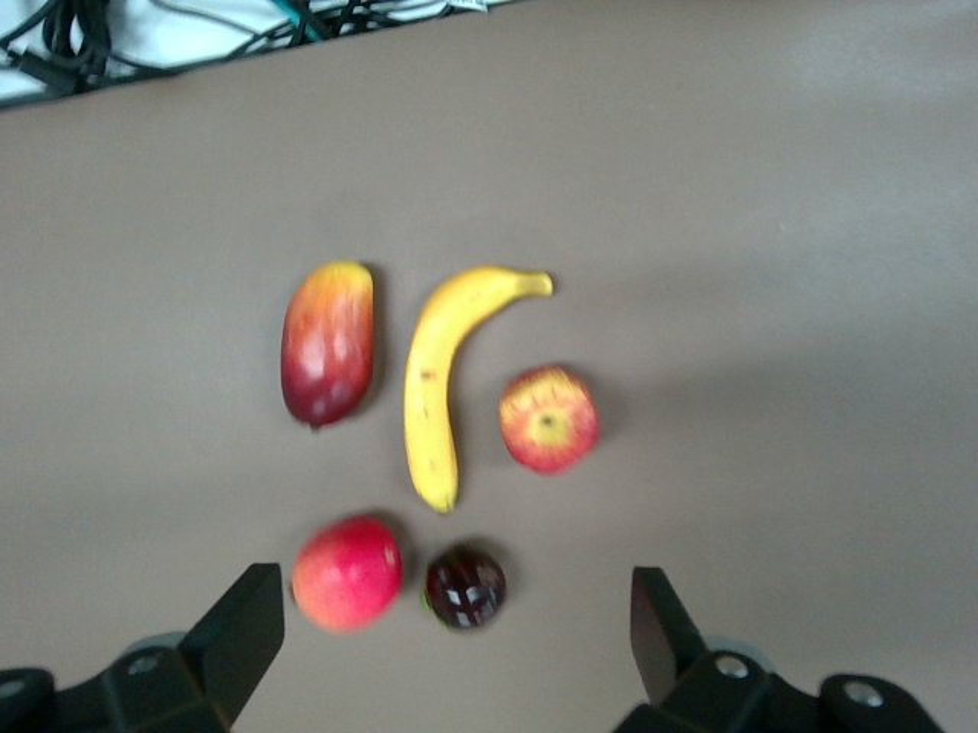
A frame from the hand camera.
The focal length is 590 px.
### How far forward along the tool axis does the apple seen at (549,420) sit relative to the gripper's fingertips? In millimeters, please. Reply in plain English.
Along where the gripper points, the separation between its tips and the apple seen at (549,420) is 224mm.

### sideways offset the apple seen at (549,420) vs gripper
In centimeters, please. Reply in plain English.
To be in line with the apple seen at (549,420), the fingertips should slide 4.6cm to the right.

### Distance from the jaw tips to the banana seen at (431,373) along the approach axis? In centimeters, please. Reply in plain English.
The banana seen at (431,373) lies ahead of the gripper tips, along the gripper axis, by 25.5cm.

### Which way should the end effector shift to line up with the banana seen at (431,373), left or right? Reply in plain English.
Relative to the end effector, the banana seen at (431,373) falls on the left.

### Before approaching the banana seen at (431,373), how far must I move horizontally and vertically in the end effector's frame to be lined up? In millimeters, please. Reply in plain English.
In gripper coordinates, pointing the fingers straight at the banana seen at (431,373) calls for a shift of 34mm to the left and 40mm up.

